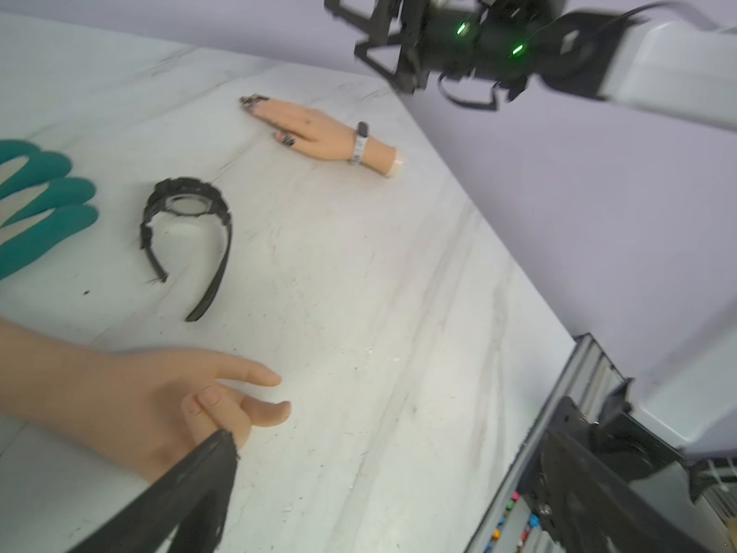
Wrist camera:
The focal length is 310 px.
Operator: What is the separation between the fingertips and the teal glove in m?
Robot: about 0.337 m
